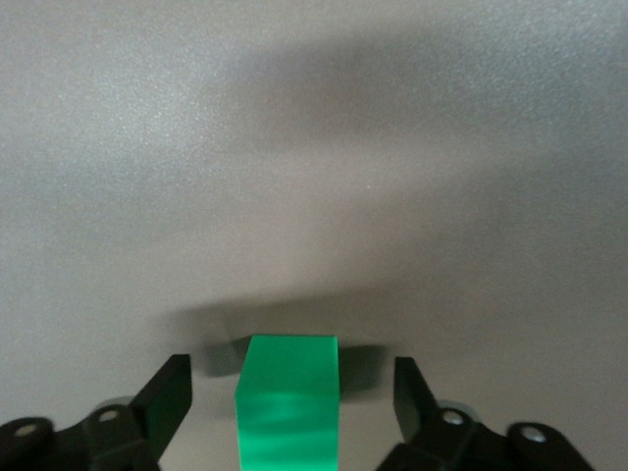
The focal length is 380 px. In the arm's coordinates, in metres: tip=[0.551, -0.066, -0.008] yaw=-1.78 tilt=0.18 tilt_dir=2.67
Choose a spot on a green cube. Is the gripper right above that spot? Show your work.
Green cube: at (289, 406)
Going straight down, the gripper lands at: (293, 383)
Error right in the image ≈ 0.003 m
Error up in the image ≈ 0.018 m, ignoring height (the point only appears below the landing spot because of the viewpoint)
Image right, in the arm's axes = (cos(yaw), sin(yaw)) = (cos(-1.78), sin(-1.78)) = (-0.208, -0.978)
Image up, in the arm's axes = (-sin(yaw), cos(yaw)) = (0.978, -0.208)
Move = error right · image right + error up · image up = 0.003 · (-0.208, -0.978) + 0.018 · (0.978, -0.208) = (0.017, -0.007) m
New position = tip + move = (0.551, -0.066) + (0.017, -0.007) = (0.568, -0.073) m
Length of the move = √(0.017² + (-0.007)²) = 0.018 m
Lined up (within 0.02 m)? 0.018 < 0.02, so yes
